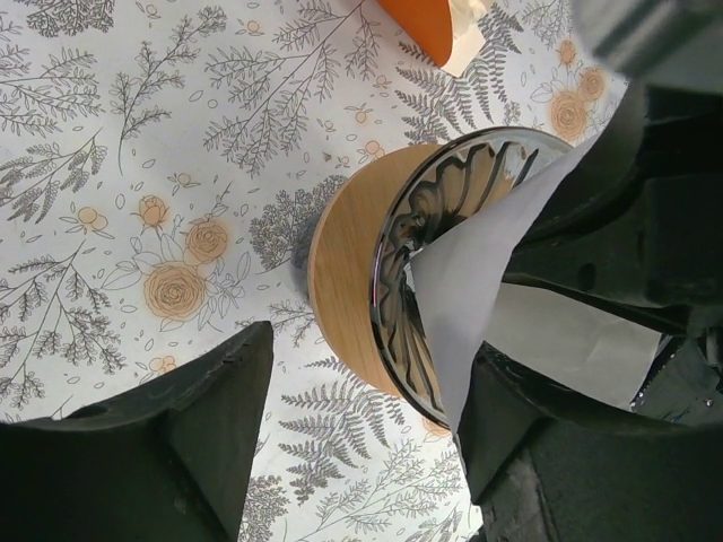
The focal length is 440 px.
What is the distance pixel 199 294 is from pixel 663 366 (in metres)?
0.47

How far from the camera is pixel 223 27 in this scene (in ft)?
0.98

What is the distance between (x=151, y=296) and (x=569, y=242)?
0.876ft

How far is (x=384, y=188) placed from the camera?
0.19m

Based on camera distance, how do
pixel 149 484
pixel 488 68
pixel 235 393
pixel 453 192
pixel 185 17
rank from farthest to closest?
pixel 488 68, pixel 185 17, pixel 453 192, pixel 235 393, pixel 149 484

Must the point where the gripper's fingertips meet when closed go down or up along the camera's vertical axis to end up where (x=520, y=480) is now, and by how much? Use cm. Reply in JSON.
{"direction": "down", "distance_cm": 1.8}

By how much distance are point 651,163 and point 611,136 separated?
19 millimetres

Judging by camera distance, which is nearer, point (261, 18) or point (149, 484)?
point (149, 484)

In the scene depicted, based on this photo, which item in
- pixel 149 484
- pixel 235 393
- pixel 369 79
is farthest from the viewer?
pixel 369 79

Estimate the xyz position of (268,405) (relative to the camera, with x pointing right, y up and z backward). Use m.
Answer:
(-0.071, -0.098, -0.328)

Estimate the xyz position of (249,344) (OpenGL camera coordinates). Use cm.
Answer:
(-3.0, -1.9, -11.8)

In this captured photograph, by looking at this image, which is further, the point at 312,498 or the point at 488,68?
the point at 488,68

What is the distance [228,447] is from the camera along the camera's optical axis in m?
0.10

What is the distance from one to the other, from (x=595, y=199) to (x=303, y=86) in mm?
263

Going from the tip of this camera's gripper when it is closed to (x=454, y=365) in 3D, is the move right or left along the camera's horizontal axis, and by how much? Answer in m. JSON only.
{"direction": "right", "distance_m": 0.029}

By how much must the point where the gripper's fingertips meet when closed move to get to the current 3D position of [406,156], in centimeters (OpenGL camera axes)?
(2.1, 7.2, -4.7)

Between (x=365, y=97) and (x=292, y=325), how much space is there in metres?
0.18

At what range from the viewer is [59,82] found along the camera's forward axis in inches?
10.62

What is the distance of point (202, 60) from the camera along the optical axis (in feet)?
0.97

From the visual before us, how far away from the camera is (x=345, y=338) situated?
193mm

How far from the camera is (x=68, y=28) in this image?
26.9cm

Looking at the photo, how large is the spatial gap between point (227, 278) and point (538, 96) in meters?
0.31

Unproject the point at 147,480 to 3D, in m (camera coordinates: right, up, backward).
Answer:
(-0.032, -0.030, -0.064)

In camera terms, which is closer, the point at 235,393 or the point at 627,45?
the point at 627,45

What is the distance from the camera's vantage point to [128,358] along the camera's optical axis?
0.29 m

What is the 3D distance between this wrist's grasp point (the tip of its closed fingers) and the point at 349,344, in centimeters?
4.6

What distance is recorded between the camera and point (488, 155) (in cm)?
15.3
